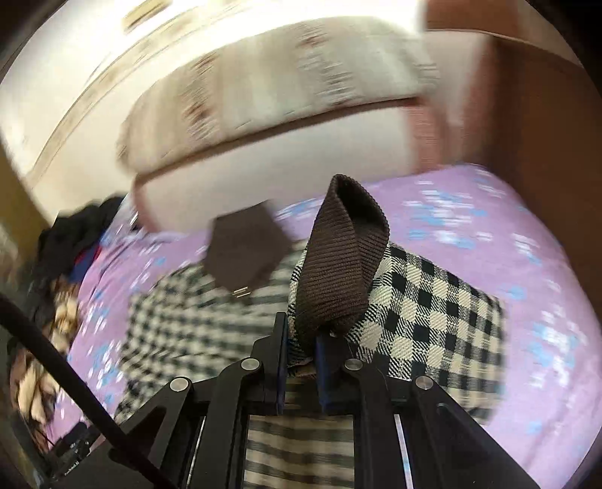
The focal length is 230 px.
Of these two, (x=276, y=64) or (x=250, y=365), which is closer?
(x=250, y=365)

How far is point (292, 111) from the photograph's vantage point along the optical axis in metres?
0.367

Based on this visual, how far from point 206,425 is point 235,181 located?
0.473 meters

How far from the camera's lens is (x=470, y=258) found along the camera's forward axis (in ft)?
0.858

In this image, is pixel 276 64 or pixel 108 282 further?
pixel 108 282

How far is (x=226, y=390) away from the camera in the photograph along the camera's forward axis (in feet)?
0.204

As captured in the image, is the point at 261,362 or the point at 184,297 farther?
the point at 184,297

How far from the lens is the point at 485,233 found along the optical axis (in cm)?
27.7

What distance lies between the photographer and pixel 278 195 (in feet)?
1.557

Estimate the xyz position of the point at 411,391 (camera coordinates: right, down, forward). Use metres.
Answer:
(0.038, 0.044, 0.061)

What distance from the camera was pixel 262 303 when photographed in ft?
0.991

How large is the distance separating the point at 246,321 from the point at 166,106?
0.497 metres

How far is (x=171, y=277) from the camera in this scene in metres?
0.371

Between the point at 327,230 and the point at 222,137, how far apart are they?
1.292ft

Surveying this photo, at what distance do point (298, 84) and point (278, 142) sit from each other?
12.7 centimetres

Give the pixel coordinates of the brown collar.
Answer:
(245, 252)

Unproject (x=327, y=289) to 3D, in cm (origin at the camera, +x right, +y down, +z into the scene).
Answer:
(1.3, 1.4, 10.2)

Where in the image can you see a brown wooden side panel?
(538, 124)

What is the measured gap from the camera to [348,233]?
110 mm
